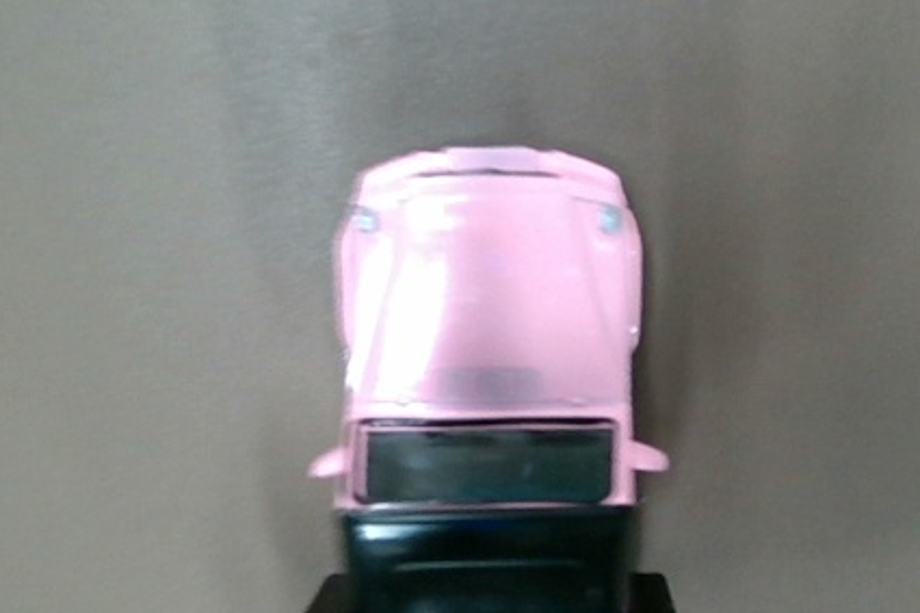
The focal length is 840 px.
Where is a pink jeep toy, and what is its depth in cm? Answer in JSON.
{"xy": [490, 261], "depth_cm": 13.3}
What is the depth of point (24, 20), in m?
0.153
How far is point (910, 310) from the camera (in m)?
0.164
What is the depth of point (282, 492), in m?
0.171
